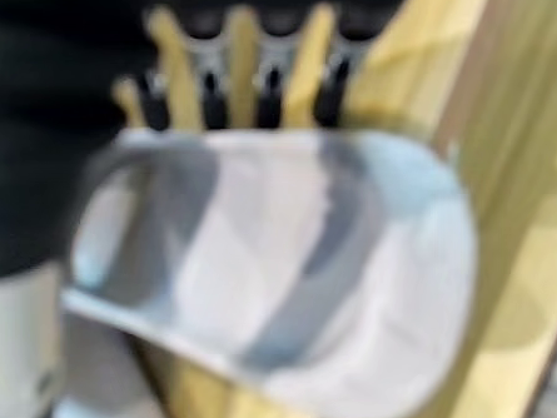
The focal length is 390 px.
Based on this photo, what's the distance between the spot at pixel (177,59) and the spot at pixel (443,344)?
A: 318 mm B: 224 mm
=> B
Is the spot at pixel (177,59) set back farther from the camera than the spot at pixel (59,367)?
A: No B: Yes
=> B
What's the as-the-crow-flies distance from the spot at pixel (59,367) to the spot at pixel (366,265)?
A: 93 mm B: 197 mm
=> A
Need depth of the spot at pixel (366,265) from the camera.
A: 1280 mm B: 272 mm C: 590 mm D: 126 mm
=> D
